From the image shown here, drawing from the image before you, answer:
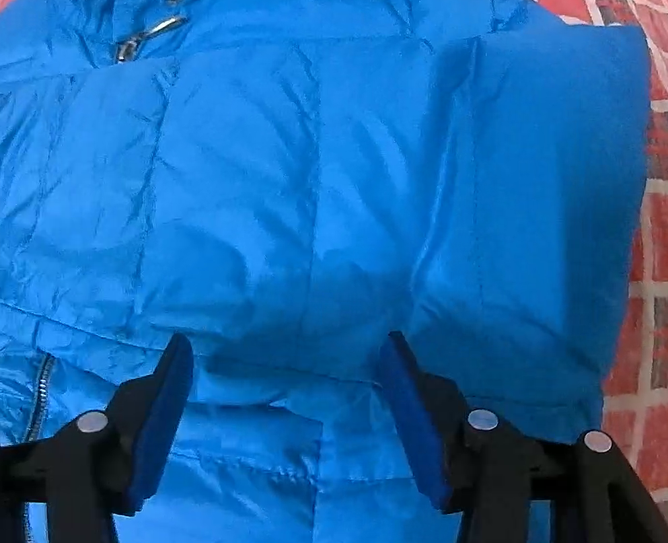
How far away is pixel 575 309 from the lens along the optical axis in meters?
0.125

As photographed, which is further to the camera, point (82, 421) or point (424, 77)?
point (424, 77)

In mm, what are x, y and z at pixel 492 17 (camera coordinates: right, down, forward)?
(81, -119, 162)

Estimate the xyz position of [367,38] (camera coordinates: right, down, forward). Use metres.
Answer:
(0.018, -0.104, 0.166)

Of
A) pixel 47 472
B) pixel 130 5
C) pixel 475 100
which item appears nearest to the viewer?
pixel 47 472

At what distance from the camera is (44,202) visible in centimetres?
15.2

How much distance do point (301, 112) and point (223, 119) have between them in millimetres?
31

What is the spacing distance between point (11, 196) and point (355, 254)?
0.551 feet

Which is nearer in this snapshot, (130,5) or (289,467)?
(289,467)

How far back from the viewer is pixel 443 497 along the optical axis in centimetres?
6.9

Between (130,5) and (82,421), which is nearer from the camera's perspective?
(82,421)

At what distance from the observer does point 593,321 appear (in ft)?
0.404

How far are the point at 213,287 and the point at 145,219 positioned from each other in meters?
0.039

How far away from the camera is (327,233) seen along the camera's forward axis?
0.484 ft

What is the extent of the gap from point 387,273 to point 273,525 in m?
0.098

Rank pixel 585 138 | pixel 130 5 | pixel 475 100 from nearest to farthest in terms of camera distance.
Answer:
pixel 585 138 → pixel 475 100 → pixel 130 5

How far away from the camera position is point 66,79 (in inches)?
6.76

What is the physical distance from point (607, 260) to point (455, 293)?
0.189 ft

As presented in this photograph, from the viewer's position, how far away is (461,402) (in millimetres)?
89

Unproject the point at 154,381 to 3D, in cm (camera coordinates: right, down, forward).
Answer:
(-4.3, 2.8, 9.2)

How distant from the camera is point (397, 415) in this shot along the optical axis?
0.346 feet

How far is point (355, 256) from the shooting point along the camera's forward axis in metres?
0.147

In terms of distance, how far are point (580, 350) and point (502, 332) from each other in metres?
0.031
